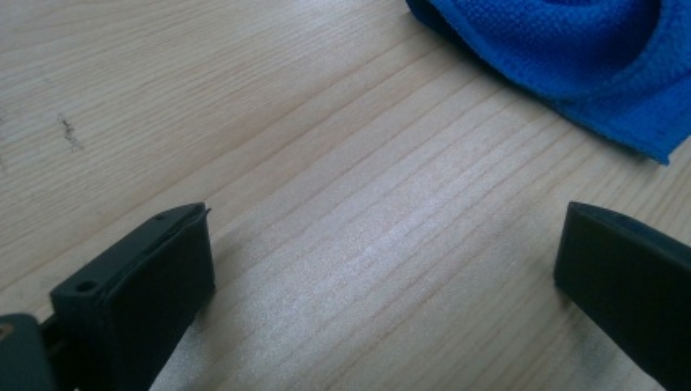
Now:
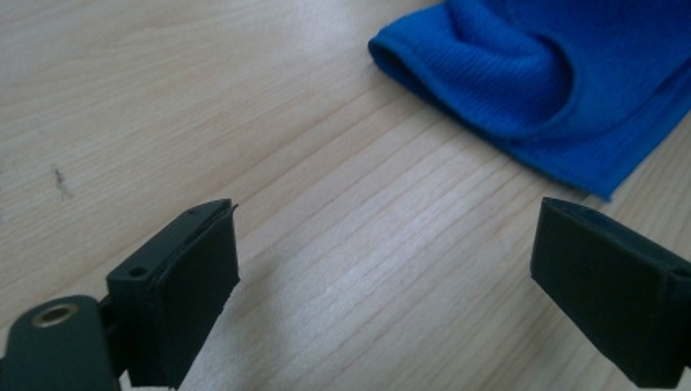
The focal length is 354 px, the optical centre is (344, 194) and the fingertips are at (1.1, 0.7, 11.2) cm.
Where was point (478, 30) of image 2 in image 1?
out of view
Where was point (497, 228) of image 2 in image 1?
[548, 191]
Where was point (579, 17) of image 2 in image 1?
out of view
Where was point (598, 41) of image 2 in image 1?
out of view
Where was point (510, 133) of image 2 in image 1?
[560, 93]
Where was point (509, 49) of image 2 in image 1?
[572, 0]
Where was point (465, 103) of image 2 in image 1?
[509, 62]
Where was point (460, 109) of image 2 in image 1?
[503, 69]
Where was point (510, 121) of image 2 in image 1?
[561, 79]
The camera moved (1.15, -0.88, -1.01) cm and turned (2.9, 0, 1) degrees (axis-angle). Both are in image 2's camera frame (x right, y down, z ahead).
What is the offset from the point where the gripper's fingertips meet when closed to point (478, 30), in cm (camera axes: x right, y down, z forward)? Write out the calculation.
In image 1: out of view, so can't triangulate
Estimated depth: about 13.4 cm
Right of the camera = (x - centre x) * depth / focal length = (478 - 344) * 13.4 / 354 = 5.1 cm
Down from the camera = (y - centre y) * depth / focal length = (30 - 194) * 13.4 / 354 = -6.2 cm
From the fingertips = (right, down, depth) - fingertips = (5.1, -6.2, 13.4) - (1.1, 0.7, 11.2) = (4.0, -6.9, 2.2) cm
Between the fingers? no
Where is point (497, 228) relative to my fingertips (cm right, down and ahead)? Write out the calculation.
In image 1: (548, 191)
Lens distortion: small
Without the rotation = (548, 191) rotated by (-2.9, 0, -1) degrees = (548, 205)
Disparity in x = 548 - 497 = 51 px
Pixels from centre = 548 - 344 = 204 px
Depth = (focal length * move right - pixels from centre * move ahead) / disparity = (354 * 1.15 - 204 * (-1.01)) / 51 = (407.1 - (-206.04)) / 51 = 613.14 / 51 = 12.0 cm
Right of the camera = (x - centre x) * depth / focal length = (497 - 344) * 12.0 / 354 = 5.2 cm
Down from the camera = (y - centre y) * depth / focal length = (228 - 194) * 12.0 / 354 = 1.2 cm
From the fingertips = (right, down, depth) - fingertips = (5.2, 1.2, 12.0) - (1.1, 0.7, 11.2) = (4.1, 0.5, 0.8) cm
Between the fingers? maybe
